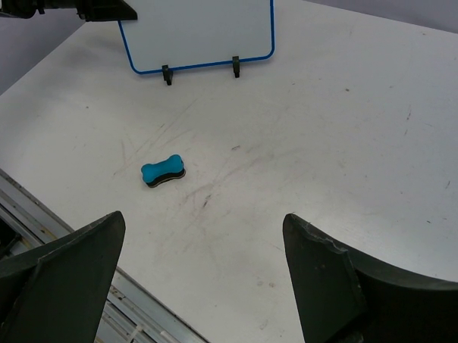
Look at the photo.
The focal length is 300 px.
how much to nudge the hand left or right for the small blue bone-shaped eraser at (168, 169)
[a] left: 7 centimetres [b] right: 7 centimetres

a

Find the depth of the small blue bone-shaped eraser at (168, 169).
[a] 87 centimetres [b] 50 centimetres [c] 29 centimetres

b

